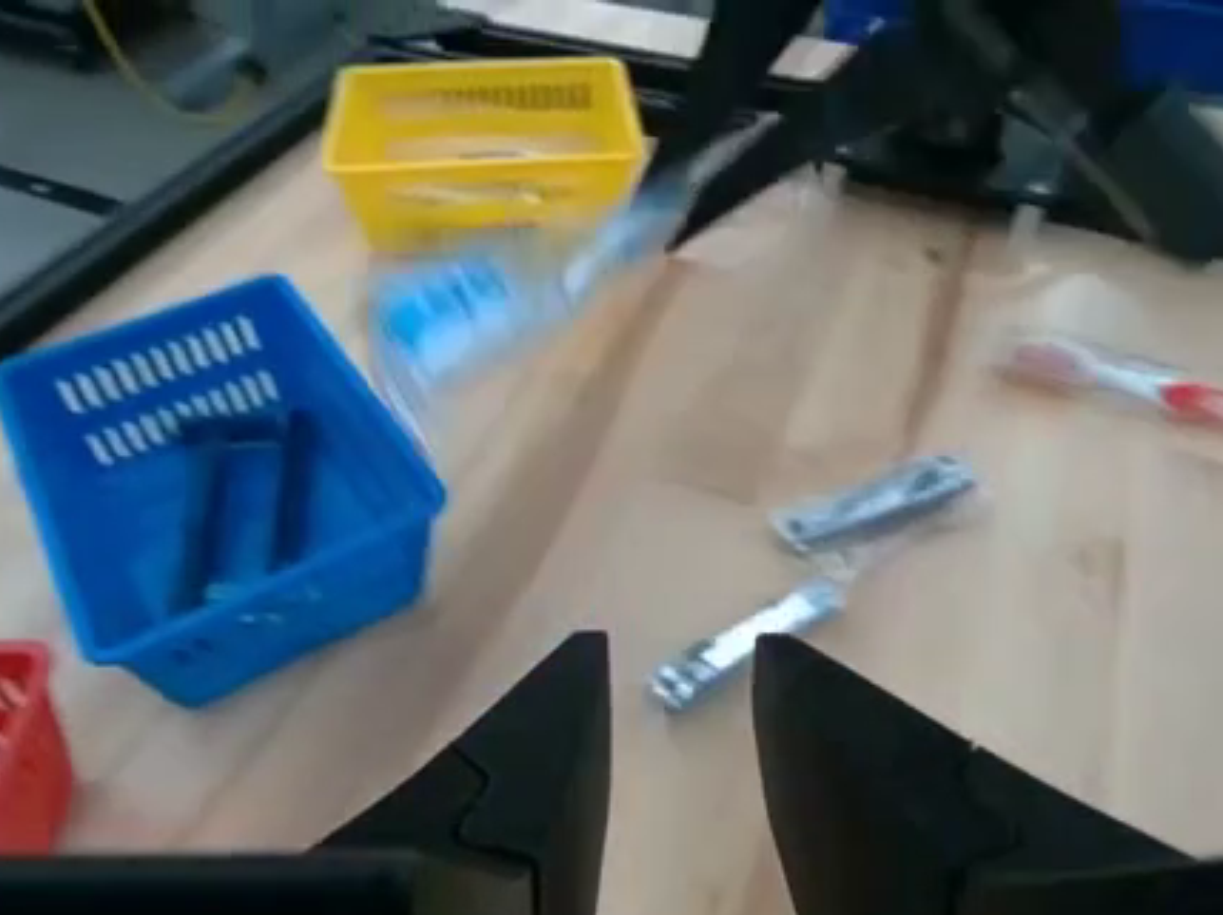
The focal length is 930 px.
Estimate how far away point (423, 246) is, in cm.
47.0
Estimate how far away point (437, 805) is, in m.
0.067
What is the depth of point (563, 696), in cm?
8.8
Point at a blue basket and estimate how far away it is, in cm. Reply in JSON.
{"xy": [232, 354], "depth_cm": 37.5}
